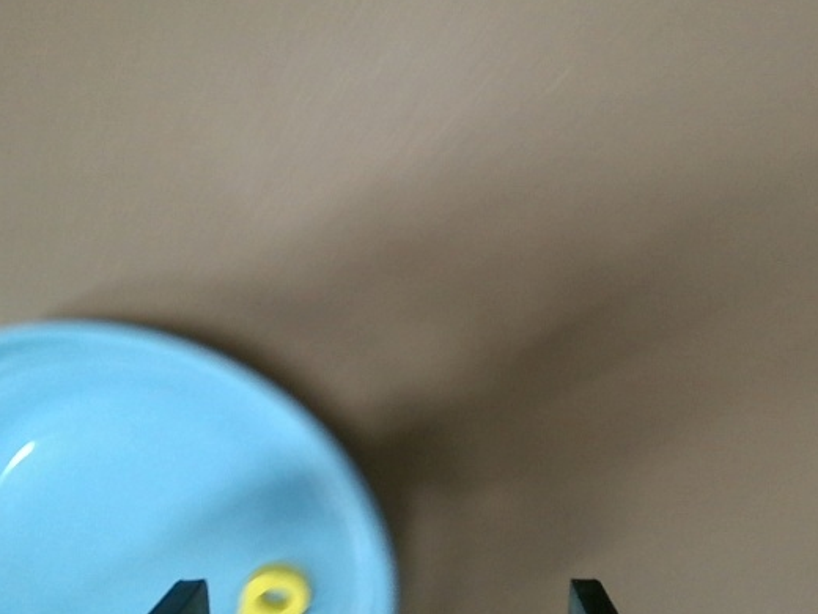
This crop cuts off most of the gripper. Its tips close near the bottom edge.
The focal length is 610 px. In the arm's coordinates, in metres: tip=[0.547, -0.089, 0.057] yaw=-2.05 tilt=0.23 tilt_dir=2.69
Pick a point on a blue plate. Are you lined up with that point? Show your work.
Blue plate: at (107, 462)
Going straight down, the gripper lands at: (399, 477)
Gap right in the image ≈ -0.104 m
Gap up in the image ≈ 0.011 m
Image right, in the arm's axes = (cos(yaw), sin(yaw)) = (cos(-2.05), sin(-2.05)) = (-0.461, -0.887)
Image up, in the arm's axes = (-sin(yaw), cos(yaw)) = (0.887, -0.461)
Move = gap right × image right + gap up × image up = -0.104 × (-0.461, -0.887) + 0.011 × (0.887, -0.461) = (0.058, 0.087) m
Goal = tip + move = (0.547, -0.089) + (0.058, 0.087) = (0.605, -0.002) m
Length of the move = √(0.058² + 0.087²) = 0.105 m
Lined up (within 0.02 m)? 0.105 ≥ 0.02, so no
